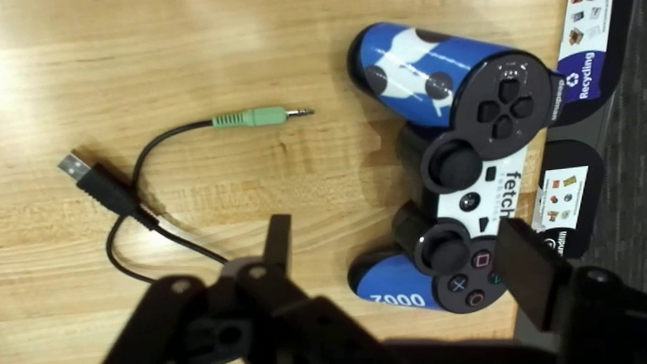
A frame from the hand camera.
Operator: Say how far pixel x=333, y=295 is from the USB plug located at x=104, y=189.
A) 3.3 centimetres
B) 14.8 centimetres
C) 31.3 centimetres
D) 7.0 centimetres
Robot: B
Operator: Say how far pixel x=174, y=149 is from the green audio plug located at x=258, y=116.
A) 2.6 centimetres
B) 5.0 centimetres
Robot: B
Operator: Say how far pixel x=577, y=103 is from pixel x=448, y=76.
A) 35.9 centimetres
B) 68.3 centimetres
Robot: B
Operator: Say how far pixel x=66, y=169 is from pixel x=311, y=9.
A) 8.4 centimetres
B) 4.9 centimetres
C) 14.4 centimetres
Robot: C
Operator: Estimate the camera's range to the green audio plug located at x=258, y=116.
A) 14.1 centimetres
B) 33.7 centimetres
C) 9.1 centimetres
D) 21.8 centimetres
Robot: D
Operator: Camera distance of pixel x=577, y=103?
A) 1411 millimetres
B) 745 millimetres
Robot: B
